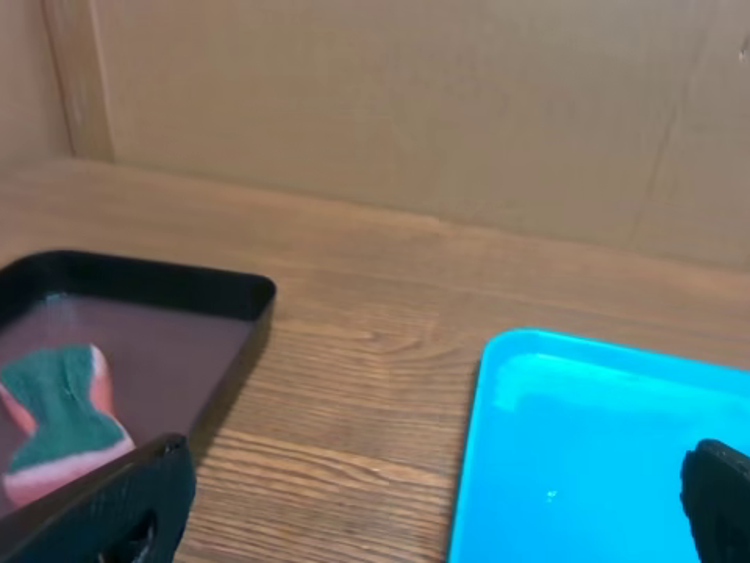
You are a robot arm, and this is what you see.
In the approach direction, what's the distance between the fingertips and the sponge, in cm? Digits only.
15.4
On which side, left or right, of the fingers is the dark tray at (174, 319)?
left
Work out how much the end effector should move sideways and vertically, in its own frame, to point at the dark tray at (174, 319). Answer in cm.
left 20.0; down 11.9
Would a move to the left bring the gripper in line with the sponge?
yes
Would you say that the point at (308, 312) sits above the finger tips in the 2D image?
yes
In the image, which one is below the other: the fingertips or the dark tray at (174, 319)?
the fingertips
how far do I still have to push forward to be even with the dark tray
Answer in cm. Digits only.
25.7
